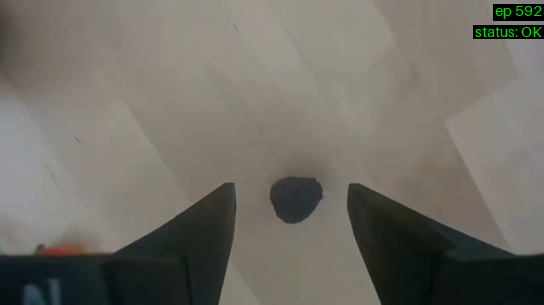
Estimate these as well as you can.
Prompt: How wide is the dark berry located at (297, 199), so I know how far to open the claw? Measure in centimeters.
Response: 2.6 cm

